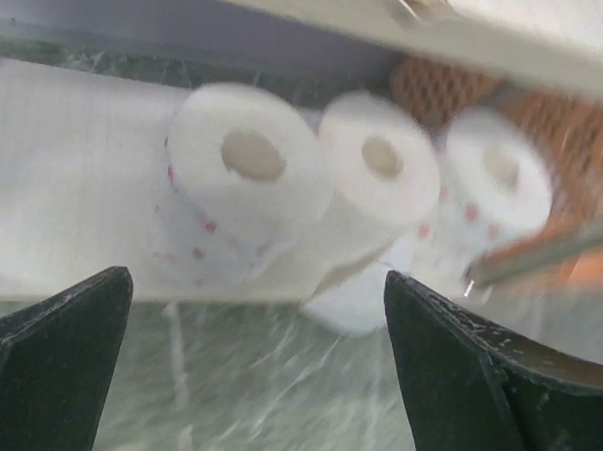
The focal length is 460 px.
Looking at this photo, what's the depth of the spot at pixel (301, 303) (mm)? Answer in JSON.
=> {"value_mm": 387}
Has the spot at pixel (279, 77) got more than 1000 mm of space between it and the camera? Answer in JSON.
=> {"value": false}
How far back from the lens is the spot at pixel (128, 182) (mm)? Answer in JSON.
=> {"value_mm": 359}
Any idea how far the spot at pixel (301, 303) is from the spot at pixel (49, 7) (mm)? Answer in JSON.
=> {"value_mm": 395}
Estimate how far from the lens the spot at pixel (88, 340) is. Use mm. Answer in JSON.
=> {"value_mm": 112}
depth check: the spot at pixel (495, 376) vs the spot at pixel (49, 7), which is farther
Answer in JSON.
=> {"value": "spot at pixel (49, 7)"}
How far is the spot at pixel (530, 401) from me, looking through this camera (mm)? Answer in JSON.
=> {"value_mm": 71}
What distance is there between the spot at pixel (88, 340) and the spot at pixel (279, 77) (mm)? Answer in JSON.
=> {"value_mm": 499}
